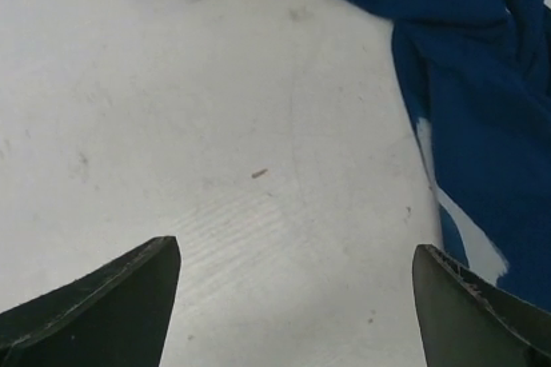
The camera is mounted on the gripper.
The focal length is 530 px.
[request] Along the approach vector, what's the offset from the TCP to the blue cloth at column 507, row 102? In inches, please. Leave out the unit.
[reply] 8.7
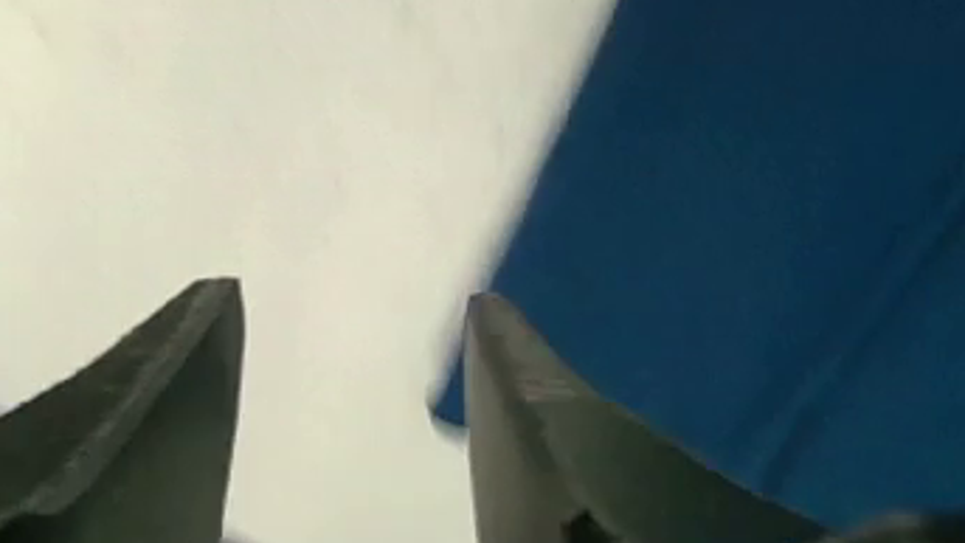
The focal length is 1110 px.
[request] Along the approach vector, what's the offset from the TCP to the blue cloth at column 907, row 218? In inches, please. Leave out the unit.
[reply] 3.4
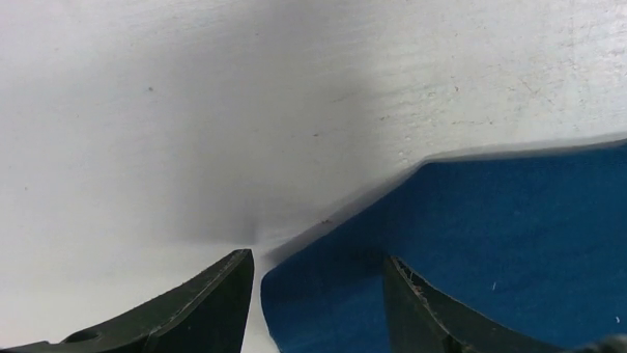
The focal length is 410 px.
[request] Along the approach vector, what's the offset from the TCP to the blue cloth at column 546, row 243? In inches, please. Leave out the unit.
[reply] 0.8
